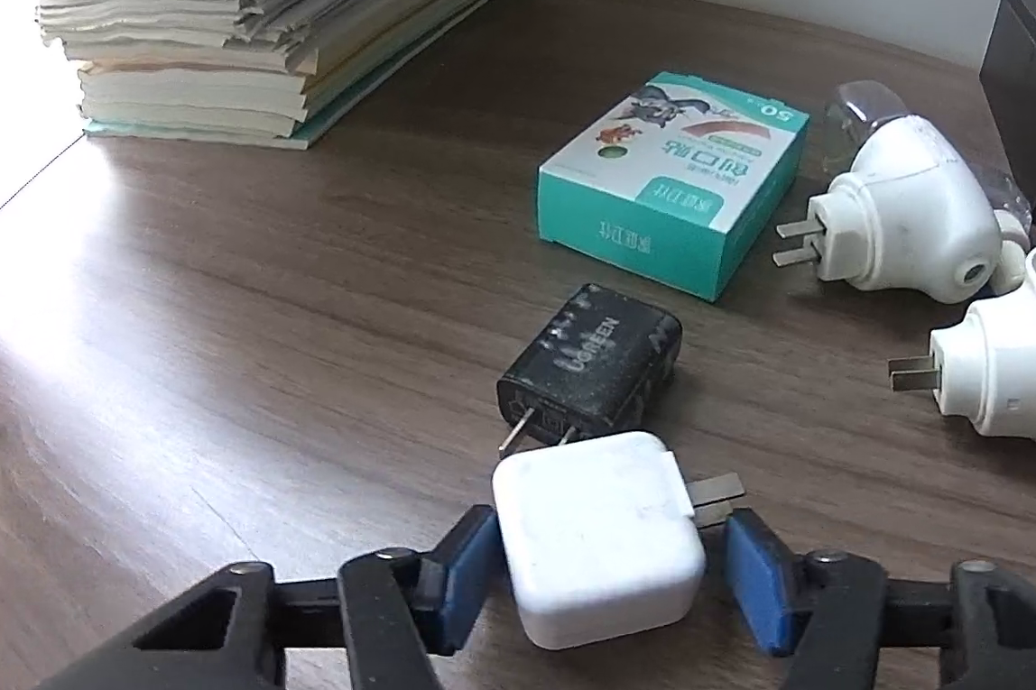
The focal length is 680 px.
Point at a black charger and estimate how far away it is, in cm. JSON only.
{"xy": [590, 363], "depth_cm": 18.0}
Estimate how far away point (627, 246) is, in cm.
22.7
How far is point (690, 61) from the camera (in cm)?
36.3
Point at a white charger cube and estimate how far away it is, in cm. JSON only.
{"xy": [595, 534], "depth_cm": 13.5}
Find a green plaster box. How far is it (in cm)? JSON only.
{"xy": [671, 178], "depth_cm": 22.2}
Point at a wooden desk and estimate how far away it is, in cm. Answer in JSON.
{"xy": [166, 385], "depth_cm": 19.6}
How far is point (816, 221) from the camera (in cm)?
21.3
